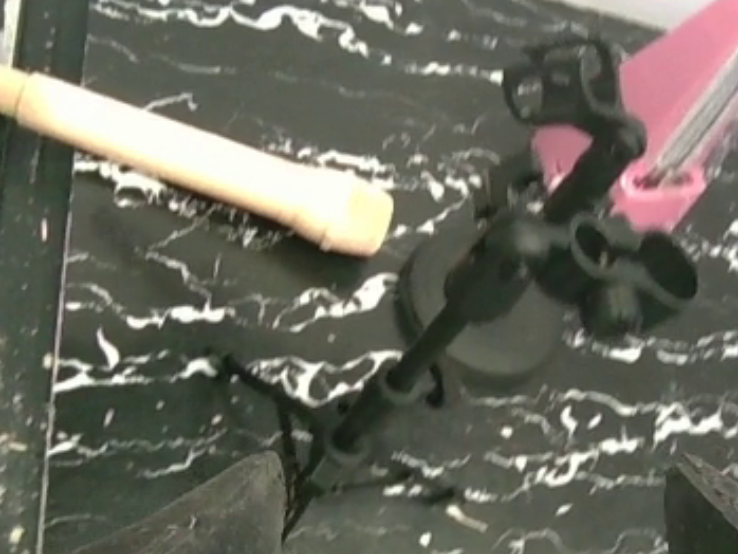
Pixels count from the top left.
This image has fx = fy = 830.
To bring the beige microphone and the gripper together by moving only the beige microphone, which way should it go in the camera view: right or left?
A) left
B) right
B
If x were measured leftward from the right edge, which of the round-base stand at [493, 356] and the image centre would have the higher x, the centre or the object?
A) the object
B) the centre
B
